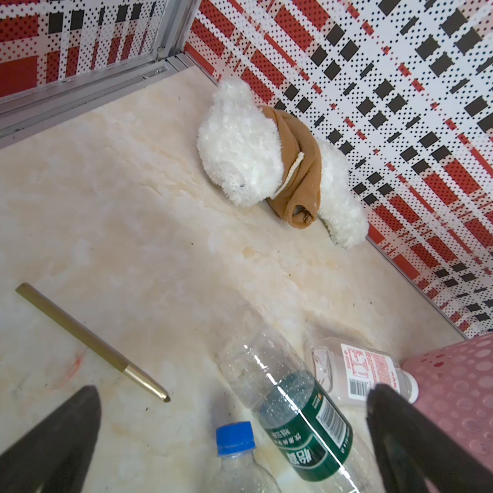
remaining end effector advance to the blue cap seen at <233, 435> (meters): 0.068
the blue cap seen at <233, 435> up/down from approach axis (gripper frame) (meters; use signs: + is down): +0.135
